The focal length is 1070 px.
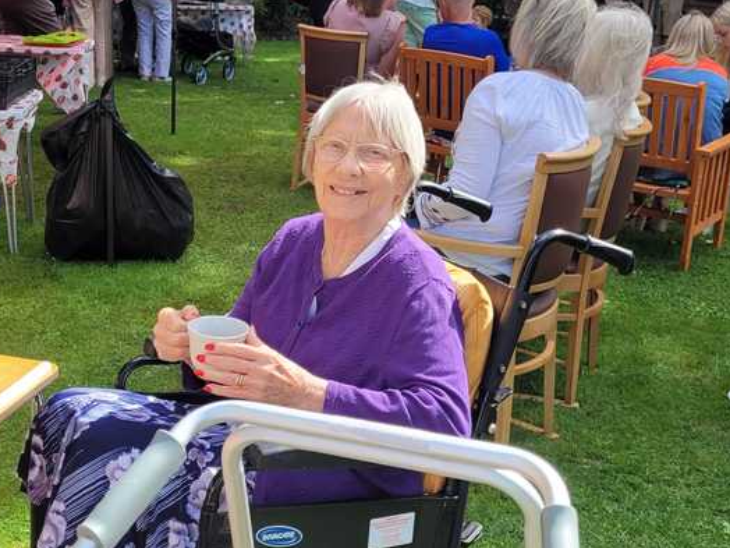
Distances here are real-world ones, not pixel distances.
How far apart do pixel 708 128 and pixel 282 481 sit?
14.3 ft

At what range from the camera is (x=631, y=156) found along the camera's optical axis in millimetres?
4188

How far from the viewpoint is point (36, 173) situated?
6906mm

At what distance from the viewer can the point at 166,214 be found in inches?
202

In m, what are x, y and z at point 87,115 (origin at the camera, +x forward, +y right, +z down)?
(4.84, -1.27, -0.73)

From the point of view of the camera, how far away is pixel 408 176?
2.43m

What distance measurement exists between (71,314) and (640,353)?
2405mm

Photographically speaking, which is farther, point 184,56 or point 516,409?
point 184,56

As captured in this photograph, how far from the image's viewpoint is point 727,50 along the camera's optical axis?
6.15 meters

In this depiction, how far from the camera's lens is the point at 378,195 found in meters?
2.36

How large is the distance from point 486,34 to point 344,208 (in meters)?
4.13

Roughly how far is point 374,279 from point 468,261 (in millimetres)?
1477

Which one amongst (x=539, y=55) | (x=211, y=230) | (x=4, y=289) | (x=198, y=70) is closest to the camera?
(x=539, y=55)

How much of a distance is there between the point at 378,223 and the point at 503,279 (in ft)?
4.60

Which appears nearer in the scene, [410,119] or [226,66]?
[410,119]

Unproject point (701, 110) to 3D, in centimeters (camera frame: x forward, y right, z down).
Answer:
(540, 164, -80)

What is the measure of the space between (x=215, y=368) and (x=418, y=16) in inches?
280

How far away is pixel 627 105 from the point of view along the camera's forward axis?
14.0 feet

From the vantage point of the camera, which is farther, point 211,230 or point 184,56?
point 184,56

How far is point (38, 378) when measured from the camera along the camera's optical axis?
231 centimetres

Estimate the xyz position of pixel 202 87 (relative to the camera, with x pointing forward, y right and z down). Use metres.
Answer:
(10.31, -1.57, -1.81)

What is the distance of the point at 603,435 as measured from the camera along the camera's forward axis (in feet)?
12.7

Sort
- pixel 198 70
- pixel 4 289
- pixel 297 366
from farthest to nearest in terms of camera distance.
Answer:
pixel 198 70 → pixel 4 289 → pixel 297 366
